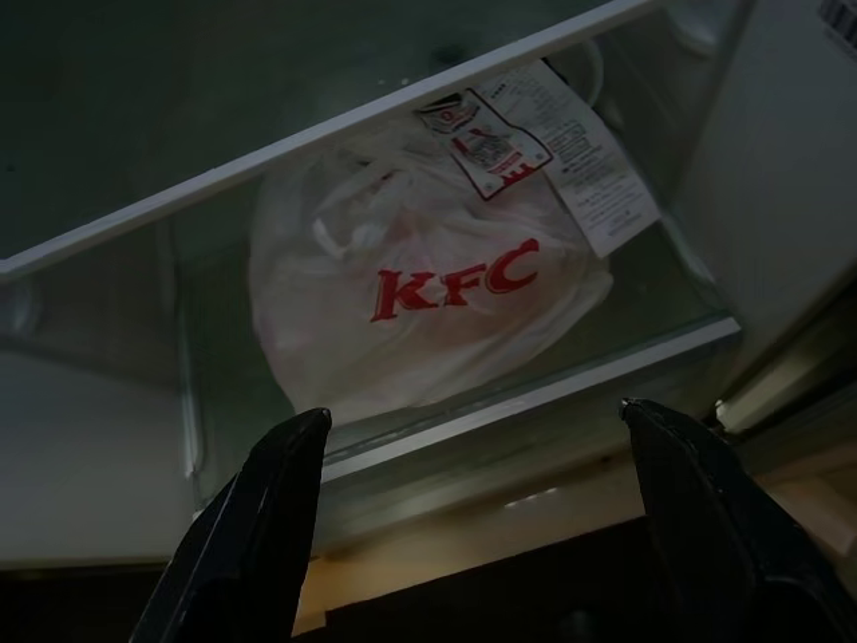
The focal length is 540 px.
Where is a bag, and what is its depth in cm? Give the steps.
Location: (403, 288)
Edge pixels: (255, 326), (560, 202)
Size in the image = √((560 - 255)² + (326 - 202)²) = 329 px
Actual size ≈ 21.9 cm
Distance = focal length × actual size / size in the image = 540 × 21.9 / 329 = 35.9 cm
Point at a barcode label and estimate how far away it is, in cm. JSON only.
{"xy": [846, 23], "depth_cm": 19.7}
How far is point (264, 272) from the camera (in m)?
0.354
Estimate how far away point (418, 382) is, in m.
0.372
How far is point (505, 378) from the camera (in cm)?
38.2
